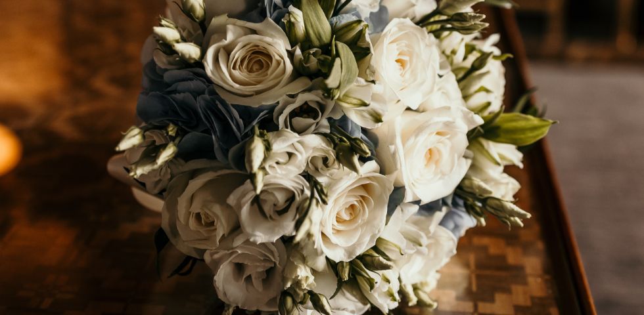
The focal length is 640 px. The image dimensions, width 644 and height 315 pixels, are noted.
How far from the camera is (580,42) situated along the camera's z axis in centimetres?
260

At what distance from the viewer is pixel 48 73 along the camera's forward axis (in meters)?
1.11

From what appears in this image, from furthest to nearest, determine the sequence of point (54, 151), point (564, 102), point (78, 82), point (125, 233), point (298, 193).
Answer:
point (564, 102) → point (78, 82) → point (54, 151) → point (125, 233) → point (298, 193)

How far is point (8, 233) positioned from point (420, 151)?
1.68 ft

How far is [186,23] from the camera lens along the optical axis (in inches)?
22.3

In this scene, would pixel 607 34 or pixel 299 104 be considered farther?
pixel 607 34

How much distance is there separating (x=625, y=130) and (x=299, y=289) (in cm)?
179

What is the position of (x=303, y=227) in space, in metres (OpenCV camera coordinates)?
(-0.01, 0.05, 0.51)

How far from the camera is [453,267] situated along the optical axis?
75 centimetres

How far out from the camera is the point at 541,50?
260 centimetres

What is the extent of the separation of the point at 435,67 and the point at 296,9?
0.49 ft

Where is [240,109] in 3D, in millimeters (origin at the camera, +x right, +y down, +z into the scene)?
(-68, -40, 538)

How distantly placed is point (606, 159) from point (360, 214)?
1.57 m

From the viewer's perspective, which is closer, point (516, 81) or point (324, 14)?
point (324, 14)

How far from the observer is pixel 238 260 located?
57 centimetres

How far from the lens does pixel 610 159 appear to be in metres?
1.89

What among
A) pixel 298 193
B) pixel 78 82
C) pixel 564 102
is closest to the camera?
pixel 298 193

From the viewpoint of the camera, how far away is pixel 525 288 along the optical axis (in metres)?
0.72

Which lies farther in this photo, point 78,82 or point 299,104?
point 78,82

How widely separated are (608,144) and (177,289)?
165 centimetres

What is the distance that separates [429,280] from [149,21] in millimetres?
839

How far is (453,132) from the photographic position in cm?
59

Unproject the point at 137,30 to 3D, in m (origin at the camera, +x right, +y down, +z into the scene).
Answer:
(-0.36, -0.25, 1.25)
